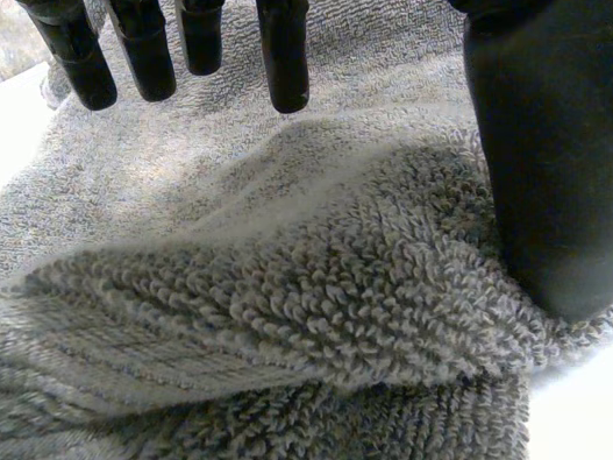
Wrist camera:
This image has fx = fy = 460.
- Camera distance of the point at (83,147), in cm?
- 24.3 centimeters.
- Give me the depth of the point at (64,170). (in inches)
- 9.0 inches.
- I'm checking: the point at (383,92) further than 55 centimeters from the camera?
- No.
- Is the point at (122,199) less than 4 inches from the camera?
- No.
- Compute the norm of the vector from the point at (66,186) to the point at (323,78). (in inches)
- 5.8 inches.
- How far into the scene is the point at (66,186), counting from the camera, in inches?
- 8.7 inches.
